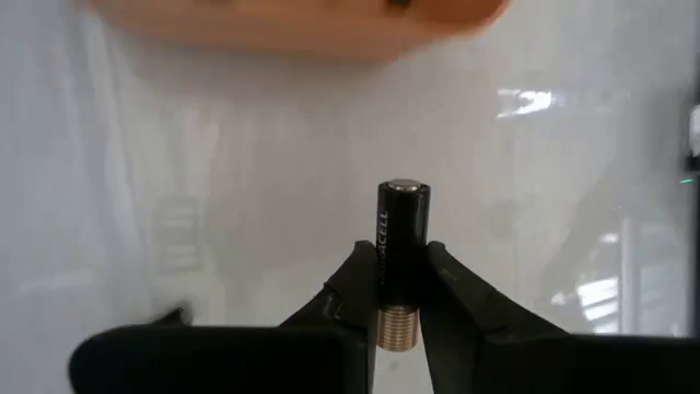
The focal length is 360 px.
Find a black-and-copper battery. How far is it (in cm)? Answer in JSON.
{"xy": [405, 193], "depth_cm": 9.6}
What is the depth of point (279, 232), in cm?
17.3
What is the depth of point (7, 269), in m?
0.14
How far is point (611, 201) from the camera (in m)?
0.23
